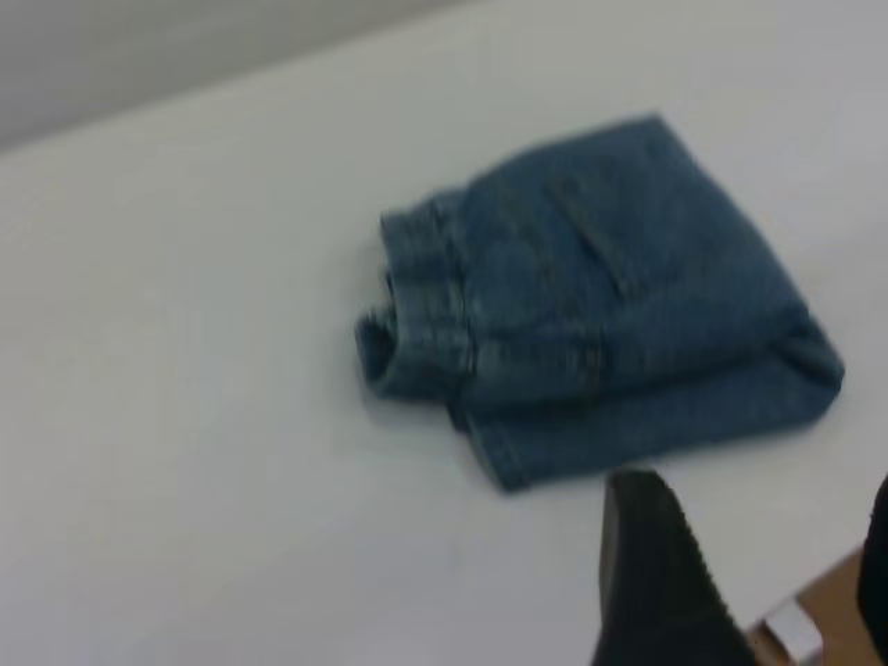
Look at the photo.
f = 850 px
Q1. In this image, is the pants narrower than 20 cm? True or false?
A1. False.

